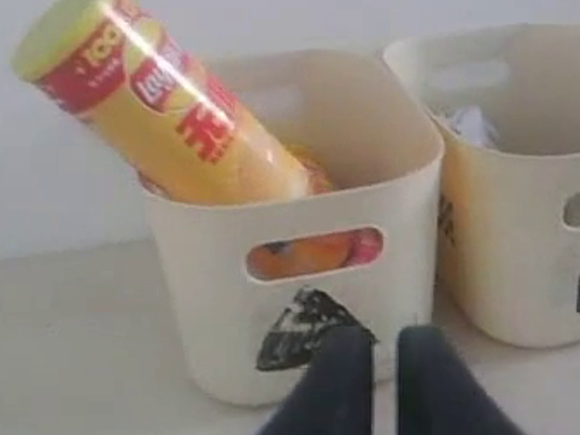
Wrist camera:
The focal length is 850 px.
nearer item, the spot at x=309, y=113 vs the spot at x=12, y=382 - the spot at x=12, y=382
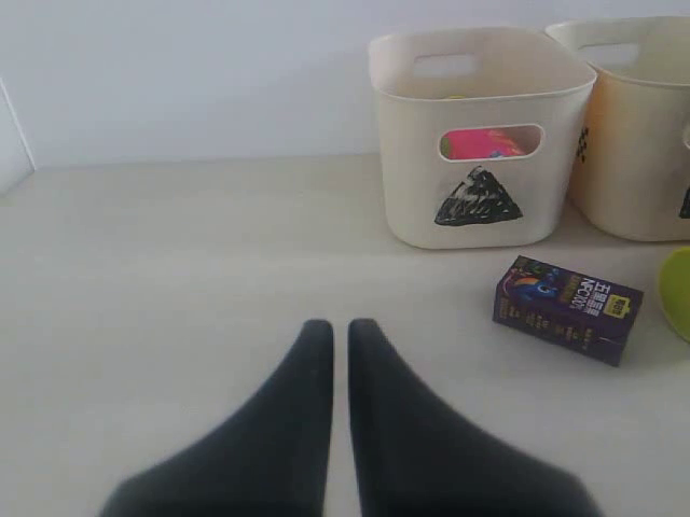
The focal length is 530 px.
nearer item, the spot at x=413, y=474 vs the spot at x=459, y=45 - the spot at x=413, y=474
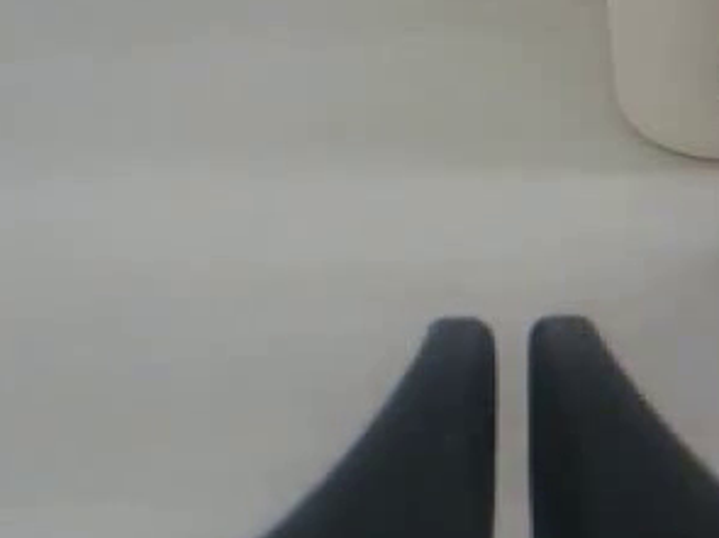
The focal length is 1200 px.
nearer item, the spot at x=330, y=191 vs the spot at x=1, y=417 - the spot at x=1, y=417
